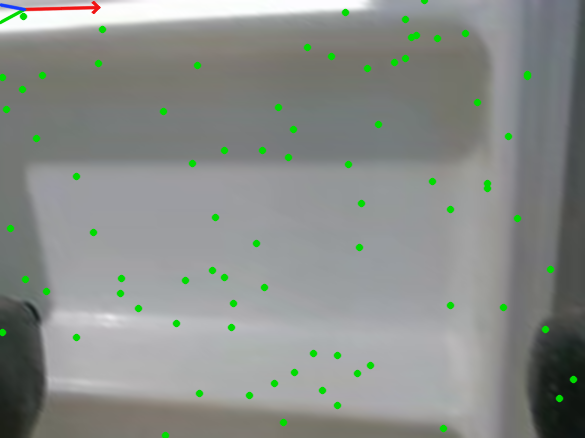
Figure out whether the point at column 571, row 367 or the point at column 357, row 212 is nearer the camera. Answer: The point at column 571, row 367
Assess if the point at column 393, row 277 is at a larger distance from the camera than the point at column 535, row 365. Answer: Yes
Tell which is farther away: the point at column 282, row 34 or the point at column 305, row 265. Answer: The point at column 305, row 265
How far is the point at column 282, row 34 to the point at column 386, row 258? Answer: 13.8 cm
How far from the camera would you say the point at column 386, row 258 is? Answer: 43.2 cm
